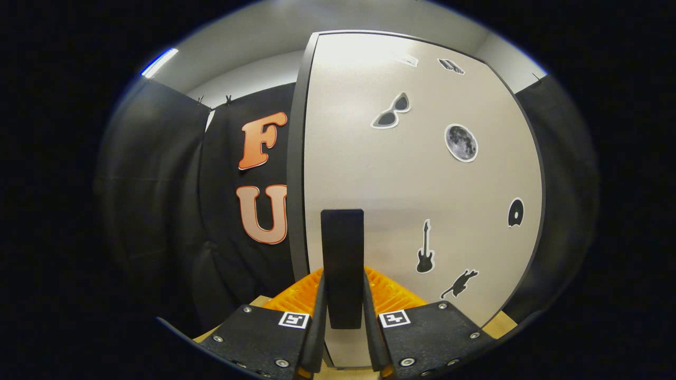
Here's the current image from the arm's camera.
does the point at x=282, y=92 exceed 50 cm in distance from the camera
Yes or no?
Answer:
Yes
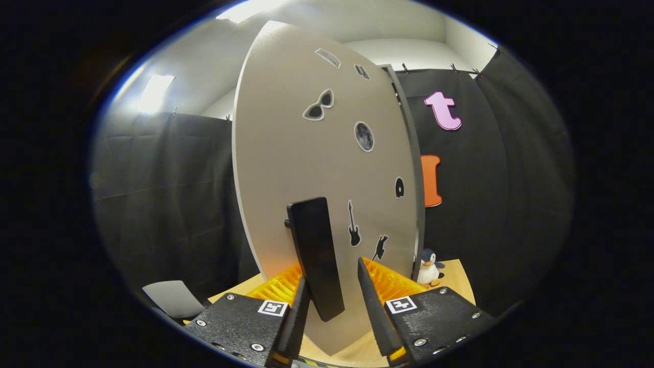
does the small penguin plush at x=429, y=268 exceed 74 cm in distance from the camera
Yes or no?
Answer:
No
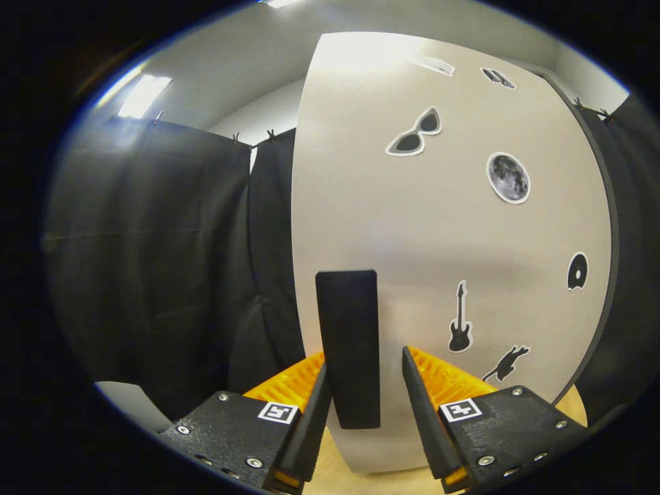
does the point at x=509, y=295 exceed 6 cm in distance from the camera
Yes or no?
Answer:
Yes
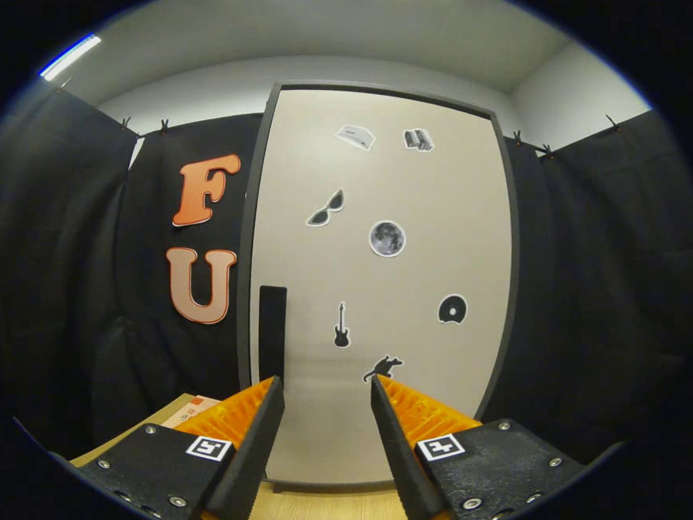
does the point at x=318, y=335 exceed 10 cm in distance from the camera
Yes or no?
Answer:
Yes
